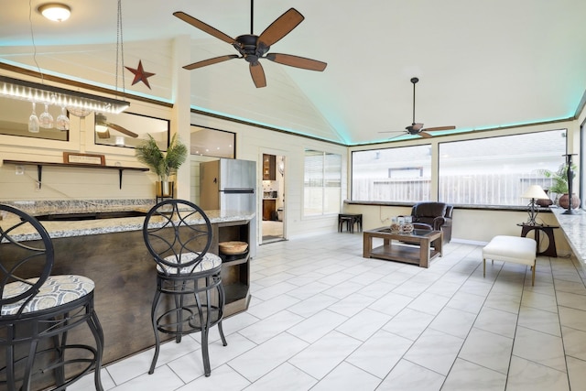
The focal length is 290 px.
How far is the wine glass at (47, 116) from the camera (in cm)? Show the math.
Edges: (46, 104), (46, 129)
Physical size ≈ 23.7 cm
Apparent size = 129 - 104 = 25 px
Distance = focal length * physical size / apparent size = 290 * 23.7 / 25 = 274.9 cm
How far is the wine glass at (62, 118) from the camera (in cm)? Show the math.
Edges: (62, 106), (62, 130)
Physical size ≈ 24.6 cm
Apparent size = 130 - 106 = 24 px
Distance = focal length * physical size / apparent size = 290 * 24.6 / 24 = 297.2 cm
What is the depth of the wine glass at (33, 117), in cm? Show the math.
Edges: (33, 102), (33, 133)
Physical size ≈ 29.3 cm
Apparent size = 133 - 102 = 31 px
Distance = focal length * physical size / apparent size = 290 * 29.3 / 31 = 274.1 cm
